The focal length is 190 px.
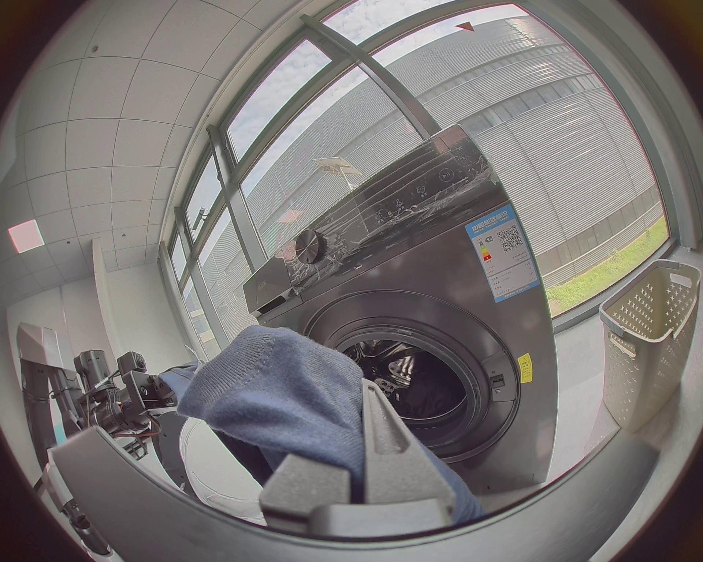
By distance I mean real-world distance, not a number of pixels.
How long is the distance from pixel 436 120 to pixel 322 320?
108.9 cm

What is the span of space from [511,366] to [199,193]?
3064 millimetres

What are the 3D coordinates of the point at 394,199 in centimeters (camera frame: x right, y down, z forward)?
(5.6, -11.0, 24.5)

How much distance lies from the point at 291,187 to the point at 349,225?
1262 mm

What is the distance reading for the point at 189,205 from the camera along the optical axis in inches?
82.86

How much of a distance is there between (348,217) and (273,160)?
4.914ft

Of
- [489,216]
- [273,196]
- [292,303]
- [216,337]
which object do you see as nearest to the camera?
[489,216]

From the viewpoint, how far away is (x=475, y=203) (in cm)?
20.1

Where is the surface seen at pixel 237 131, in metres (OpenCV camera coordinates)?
(-1.185, -1.522, 1.443)

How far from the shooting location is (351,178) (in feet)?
3.550

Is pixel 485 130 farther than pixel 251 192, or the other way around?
pixel 251 192

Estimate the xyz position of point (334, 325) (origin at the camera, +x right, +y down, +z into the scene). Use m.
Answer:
(-0.035, 0.087, 0.363)

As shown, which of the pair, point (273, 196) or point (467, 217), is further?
point (273, 196)

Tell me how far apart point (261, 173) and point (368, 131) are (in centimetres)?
97.2

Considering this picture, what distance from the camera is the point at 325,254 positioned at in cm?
31.4

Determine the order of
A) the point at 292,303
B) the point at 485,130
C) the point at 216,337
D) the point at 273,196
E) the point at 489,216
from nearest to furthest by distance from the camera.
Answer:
1. the point at 489,216
2. the point at 292,303
3. the point at 485,130
4. the point at 273,196
5. the point at 216,337

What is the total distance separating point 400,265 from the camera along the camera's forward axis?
26.6 cm

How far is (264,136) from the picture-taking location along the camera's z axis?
1.216m

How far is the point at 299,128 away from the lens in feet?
3.784

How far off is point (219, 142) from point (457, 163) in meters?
2.403

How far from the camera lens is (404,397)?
46.8 cm

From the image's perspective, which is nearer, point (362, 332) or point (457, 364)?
point (457, 364)

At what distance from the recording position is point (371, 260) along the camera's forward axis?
0.928 feet
